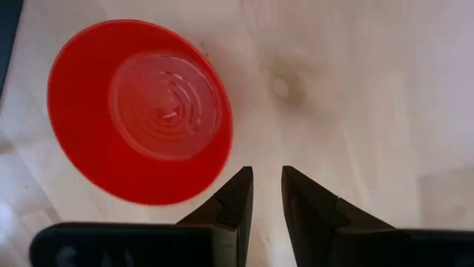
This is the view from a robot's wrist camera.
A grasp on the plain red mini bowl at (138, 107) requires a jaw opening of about 12.0 cm.
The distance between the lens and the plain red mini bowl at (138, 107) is 18.4 cm.
